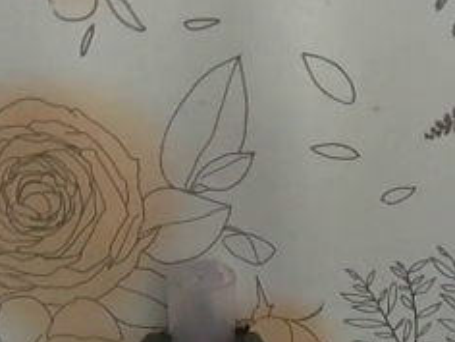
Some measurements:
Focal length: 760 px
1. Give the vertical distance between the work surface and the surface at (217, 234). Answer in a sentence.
Measured up from the work surface, the surface at (217, 234) is at 0.0 cm.
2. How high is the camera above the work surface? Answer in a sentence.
The camera is 13.2 cm above the work surface.
